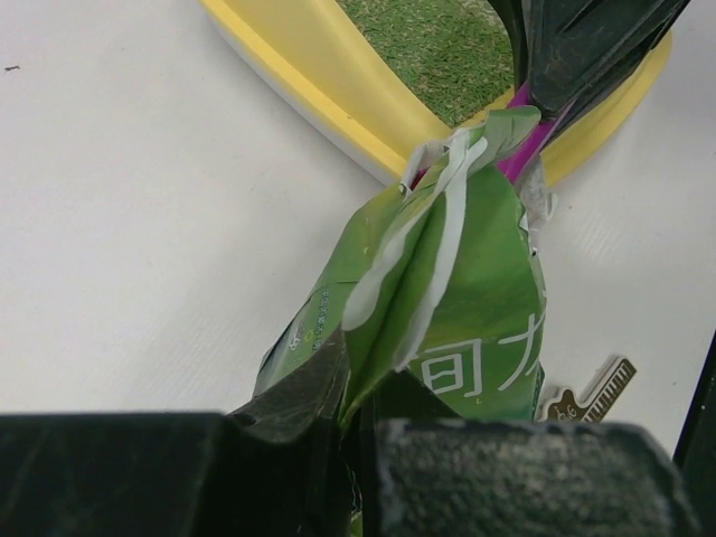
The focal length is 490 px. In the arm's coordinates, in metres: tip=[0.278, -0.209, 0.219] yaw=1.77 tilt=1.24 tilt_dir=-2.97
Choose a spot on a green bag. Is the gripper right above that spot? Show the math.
Green bag: at (427, 290)
Spot straight below the gripper: (364, 327)
Gap right in the image ≈ 0.013 m
Gap up in the image ≈ -0.002 m
Image right, in the arm's axes = (cos(yaw), sin(yaw)) = (cos(1.77), sin(1.77)) = (-0.198, 0.980)
Image up, in the arm's axes = (-sin(yaw), cos(yaw)) = (-0.980, -0.198)
Move = gap right * image right + gap up * image up = 0.013 * (-0.198, 0.980) + (-0.002) * (-0.980, -0.198) = (-0.001, 0.013) m
New position = tip + move = (0.278, -0.209) + (-0.001, 0.013) = (0.277, -0.196) m
Length of the move = sqrt((-0.001)^2 + 0.013^2) = 0.013 m
Lined up (within 0.02 m)? 0.013 < 0.02, so yes
